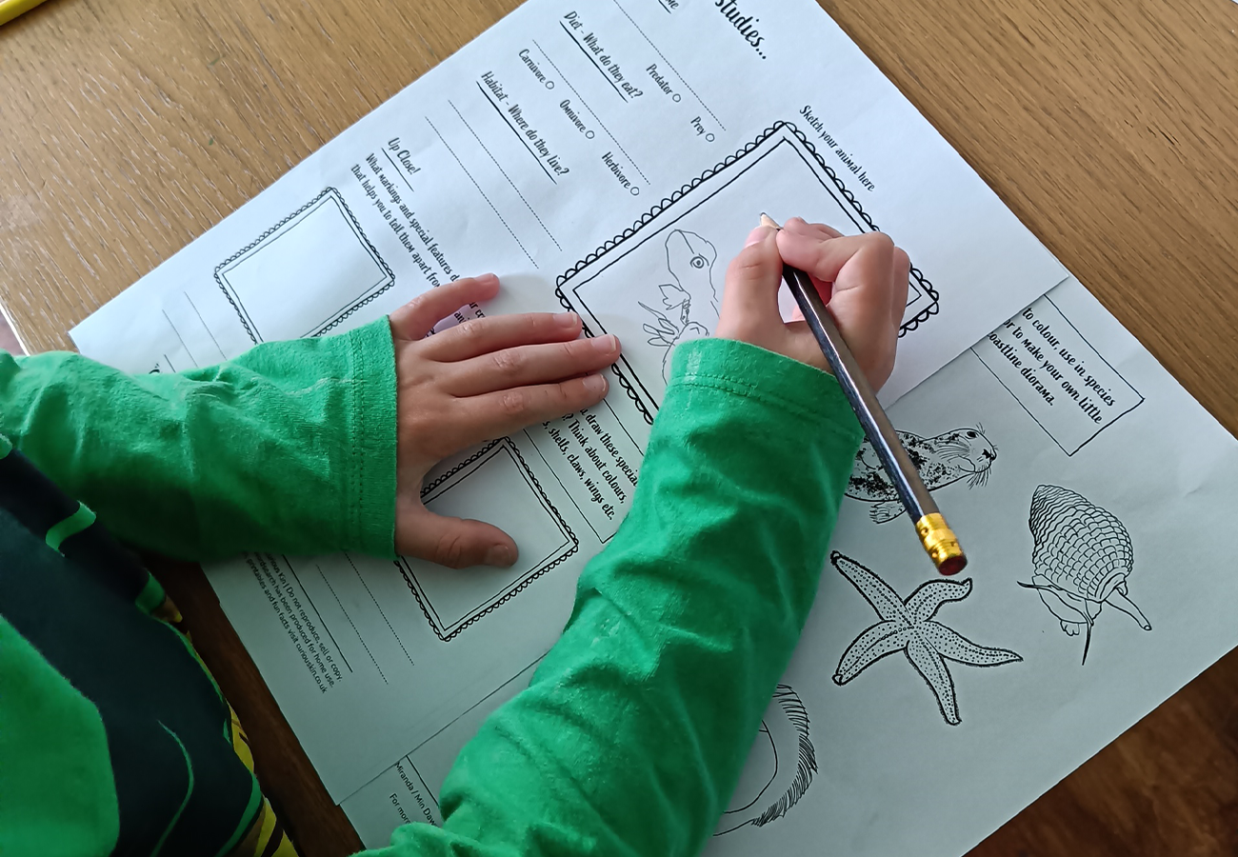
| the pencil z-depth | 37.1 centimeters |
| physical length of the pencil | 13.7 centimeters |
